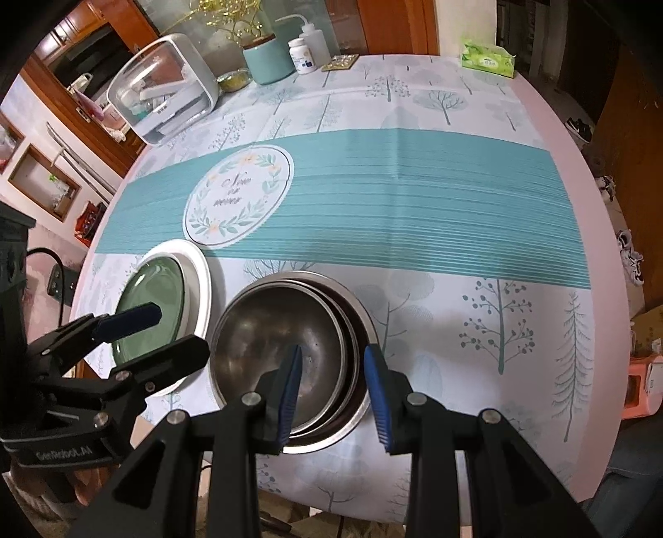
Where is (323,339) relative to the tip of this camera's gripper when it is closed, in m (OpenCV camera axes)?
(-0.007, 0.001, 0.042)

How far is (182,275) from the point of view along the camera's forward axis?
271mm

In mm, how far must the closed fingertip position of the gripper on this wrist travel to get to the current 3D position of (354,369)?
38

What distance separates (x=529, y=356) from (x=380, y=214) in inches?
8.54

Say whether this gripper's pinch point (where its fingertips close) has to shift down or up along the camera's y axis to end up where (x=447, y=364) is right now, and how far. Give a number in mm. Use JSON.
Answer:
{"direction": "down", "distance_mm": 34}

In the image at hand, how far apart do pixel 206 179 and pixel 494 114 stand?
1.693 feet

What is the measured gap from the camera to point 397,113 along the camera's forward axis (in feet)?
1.076

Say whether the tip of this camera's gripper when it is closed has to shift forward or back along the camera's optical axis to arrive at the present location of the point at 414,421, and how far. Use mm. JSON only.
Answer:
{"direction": "back", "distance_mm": 58}

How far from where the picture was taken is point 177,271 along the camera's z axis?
27.6 centimetres

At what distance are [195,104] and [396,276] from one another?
670 millimetres

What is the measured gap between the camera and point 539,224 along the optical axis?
21.6 cm

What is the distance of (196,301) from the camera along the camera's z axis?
0.281 m

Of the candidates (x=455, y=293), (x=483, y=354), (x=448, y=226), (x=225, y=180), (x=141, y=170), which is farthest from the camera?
(x=141, y=170)

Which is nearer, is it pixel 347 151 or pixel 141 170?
pixel 347 151

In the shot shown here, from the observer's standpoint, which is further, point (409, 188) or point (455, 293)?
point (409, 188)

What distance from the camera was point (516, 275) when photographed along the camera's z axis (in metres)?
0.208

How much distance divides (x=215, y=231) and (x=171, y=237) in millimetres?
104

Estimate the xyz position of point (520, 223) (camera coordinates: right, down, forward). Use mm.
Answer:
(214, -70, 224)

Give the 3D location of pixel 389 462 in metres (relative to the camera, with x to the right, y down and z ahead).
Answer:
(0.051, 0.158, 0.182)

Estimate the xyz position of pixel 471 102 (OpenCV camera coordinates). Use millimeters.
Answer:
(243, -320, 307)

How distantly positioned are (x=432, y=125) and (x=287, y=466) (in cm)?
47.3

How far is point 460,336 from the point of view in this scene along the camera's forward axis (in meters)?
0.206

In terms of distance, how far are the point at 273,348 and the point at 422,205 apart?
0.214m

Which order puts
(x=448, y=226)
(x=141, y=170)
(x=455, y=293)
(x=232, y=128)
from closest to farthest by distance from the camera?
(x=455, y=293)
(x=448, y=226)
(x=232, y=128)
(x=141, y=170)

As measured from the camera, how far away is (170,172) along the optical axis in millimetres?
441

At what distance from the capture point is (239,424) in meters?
0.065
